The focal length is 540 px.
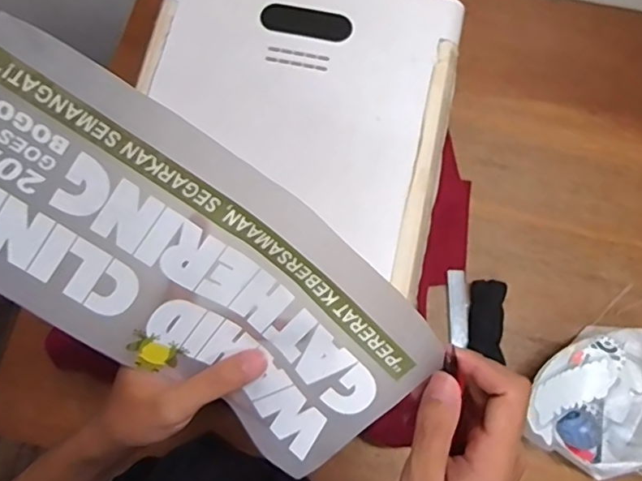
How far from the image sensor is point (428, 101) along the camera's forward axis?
2.302 ft

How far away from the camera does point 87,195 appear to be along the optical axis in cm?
28.7

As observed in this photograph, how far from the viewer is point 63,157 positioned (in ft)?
0.91

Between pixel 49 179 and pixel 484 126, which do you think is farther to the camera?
pixel 484 126

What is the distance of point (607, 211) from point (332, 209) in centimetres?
47.6

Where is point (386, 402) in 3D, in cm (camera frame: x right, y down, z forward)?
(3.8, 9.4, 31.3)

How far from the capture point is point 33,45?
0.838 feet

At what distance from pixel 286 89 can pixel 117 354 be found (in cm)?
48.1

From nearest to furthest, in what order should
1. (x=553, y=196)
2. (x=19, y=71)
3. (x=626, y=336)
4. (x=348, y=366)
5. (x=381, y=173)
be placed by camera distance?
(x=19, y=71) → (x=348, y=366) → (x=381, y=173) → (x=626, y=336) → (x=553, y=196)

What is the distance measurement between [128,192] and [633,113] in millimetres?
894

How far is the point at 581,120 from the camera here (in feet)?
2.97

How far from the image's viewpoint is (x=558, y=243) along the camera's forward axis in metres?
0.84

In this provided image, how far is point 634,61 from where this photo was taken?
3.091 feet

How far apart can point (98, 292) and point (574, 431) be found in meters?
0.69

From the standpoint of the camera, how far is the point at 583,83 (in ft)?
3.04

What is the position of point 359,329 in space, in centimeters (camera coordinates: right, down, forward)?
(2.2, 5.1, 30.8)

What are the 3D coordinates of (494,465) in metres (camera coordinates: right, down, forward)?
(0.087, 0.113, 0.269)

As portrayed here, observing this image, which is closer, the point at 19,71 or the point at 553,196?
the point at 19,71

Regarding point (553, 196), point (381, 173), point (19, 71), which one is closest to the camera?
point (19, 71)

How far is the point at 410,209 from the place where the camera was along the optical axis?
67.1cm

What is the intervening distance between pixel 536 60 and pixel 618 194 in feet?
0.86

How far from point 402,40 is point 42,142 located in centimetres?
55.2

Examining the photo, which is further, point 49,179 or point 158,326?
point 158,326
